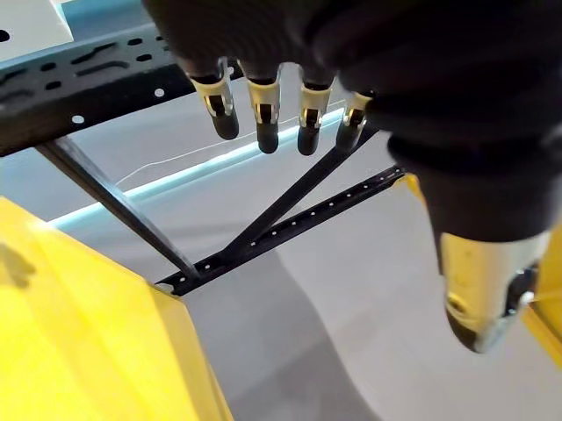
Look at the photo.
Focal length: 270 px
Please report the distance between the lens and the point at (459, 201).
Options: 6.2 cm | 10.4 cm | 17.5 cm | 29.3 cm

6.2 cm

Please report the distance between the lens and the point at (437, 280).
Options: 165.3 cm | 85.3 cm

85.3 cm

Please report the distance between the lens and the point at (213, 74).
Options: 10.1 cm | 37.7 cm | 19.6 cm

10.1 cm

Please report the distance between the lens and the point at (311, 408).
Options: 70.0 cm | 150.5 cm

70.0 cm

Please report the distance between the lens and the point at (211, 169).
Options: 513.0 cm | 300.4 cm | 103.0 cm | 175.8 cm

103.0 cm

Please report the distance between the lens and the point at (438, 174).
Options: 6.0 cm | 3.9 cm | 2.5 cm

6.0 cm

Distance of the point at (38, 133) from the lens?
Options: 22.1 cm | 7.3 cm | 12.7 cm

22.1 cm

